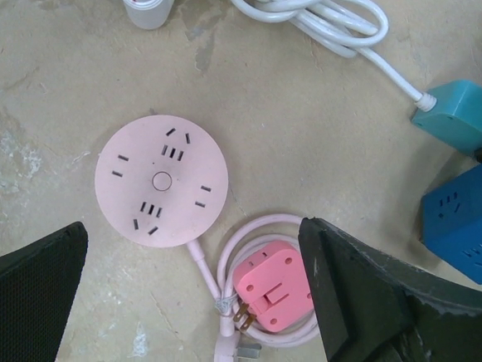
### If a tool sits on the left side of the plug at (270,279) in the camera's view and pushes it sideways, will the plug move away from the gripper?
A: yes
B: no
A

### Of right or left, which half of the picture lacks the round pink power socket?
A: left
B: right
B

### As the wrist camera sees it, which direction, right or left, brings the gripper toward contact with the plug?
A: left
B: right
B

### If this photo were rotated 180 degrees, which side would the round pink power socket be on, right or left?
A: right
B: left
A

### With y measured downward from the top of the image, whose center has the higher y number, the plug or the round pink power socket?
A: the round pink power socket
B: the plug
B

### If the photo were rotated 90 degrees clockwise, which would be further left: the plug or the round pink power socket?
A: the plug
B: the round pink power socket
A

